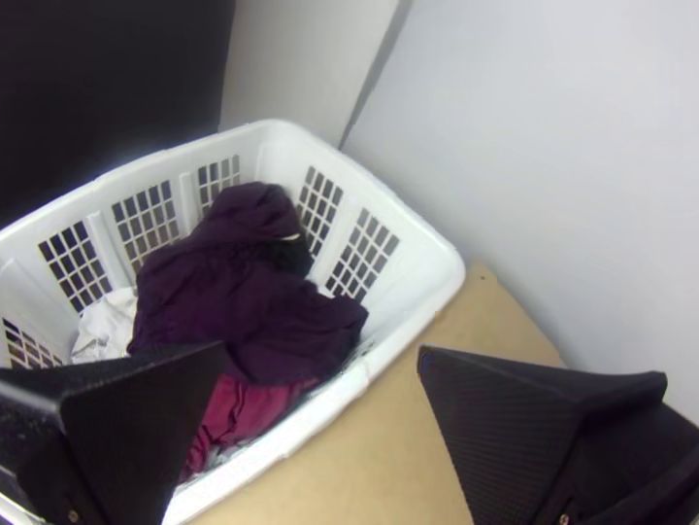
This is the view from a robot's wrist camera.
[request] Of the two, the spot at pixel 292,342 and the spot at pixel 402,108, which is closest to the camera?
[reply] Closer: the spot at pixel 292,342
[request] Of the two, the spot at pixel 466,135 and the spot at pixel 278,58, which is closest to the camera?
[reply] Closer: the spot at pixel 466,135
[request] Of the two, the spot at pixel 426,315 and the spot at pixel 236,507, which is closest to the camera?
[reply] Closer: the spot at pixel 236,507
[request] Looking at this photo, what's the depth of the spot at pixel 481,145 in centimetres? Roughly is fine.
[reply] About 52 centimeters.
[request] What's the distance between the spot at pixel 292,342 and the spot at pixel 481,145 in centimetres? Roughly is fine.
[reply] 45 centimeters
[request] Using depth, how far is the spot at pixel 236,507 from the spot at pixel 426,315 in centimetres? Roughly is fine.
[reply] Just about 27 centimeters.
